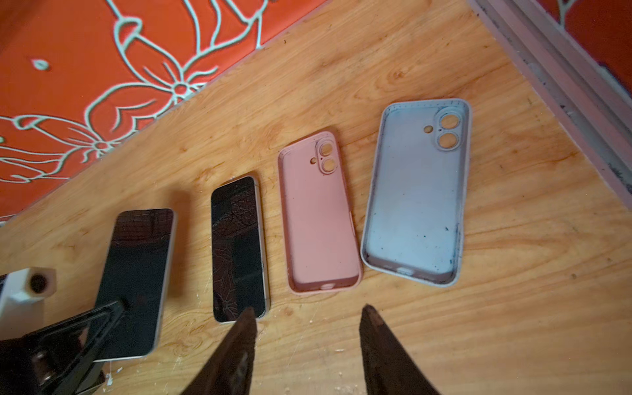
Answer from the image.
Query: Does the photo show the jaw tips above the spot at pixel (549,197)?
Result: No.
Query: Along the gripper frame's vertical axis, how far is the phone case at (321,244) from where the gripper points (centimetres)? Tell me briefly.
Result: Go 5.4 centimetres down.
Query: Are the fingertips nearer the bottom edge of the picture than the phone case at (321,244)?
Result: Yes.
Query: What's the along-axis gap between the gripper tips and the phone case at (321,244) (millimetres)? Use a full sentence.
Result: The gripper's remaining advance to be level with the phone case at (321,244) is 110 millimetres.
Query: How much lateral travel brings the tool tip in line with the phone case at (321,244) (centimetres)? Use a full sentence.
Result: The left/right displacement of the phone case at (321,244) relative to the tool tip is 1.5 centimetres right.
